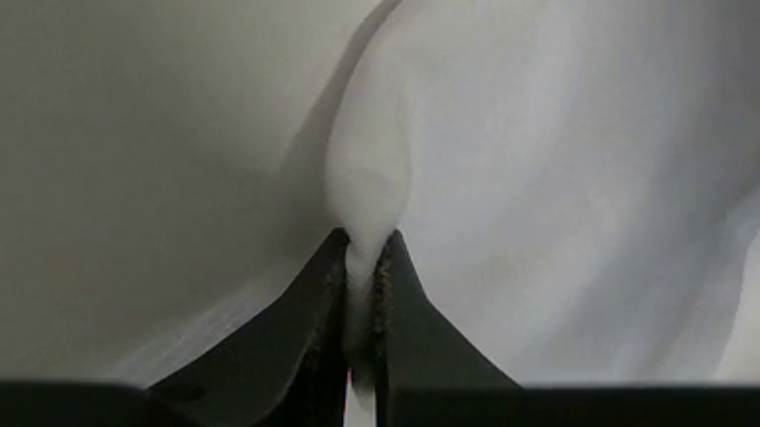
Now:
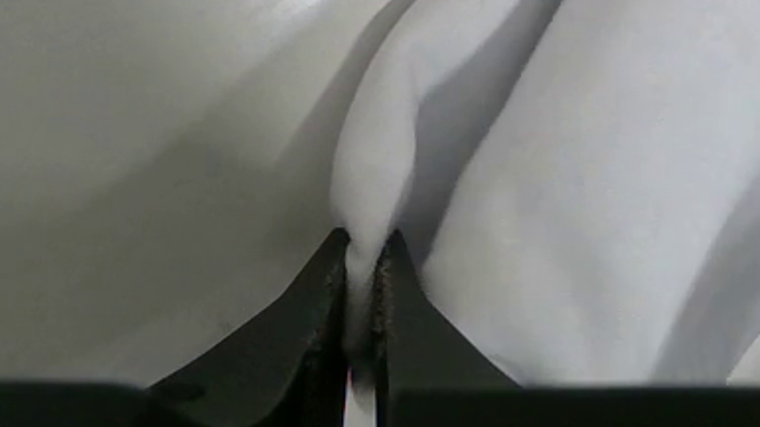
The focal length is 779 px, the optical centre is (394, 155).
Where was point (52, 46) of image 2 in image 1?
[68, 48]
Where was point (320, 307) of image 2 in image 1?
on the gripper
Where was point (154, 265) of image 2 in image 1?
[167, 268]
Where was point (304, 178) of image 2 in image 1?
[318, 181]
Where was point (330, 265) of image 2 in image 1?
on the gripper
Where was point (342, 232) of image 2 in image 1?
on the gripper
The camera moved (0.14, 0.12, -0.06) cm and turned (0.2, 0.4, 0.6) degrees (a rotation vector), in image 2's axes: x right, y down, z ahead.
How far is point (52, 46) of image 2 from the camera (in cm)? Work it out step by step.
Same point in image 1: (68, 48)
Lens distortion: small
Without the rotation = (68, 48) rotated by (-0.2, -0.4, -0.6) degrees = (61, 54)
Disparity in x = 61 − 52 = 9 px, too small to triangulate
Depth ≈ 10.8 cm
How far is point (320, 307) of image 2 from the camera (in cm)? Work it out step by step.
Same point in image 1: it moves with the camera, so can't triangulate
Depth ≈ 10.3 cm
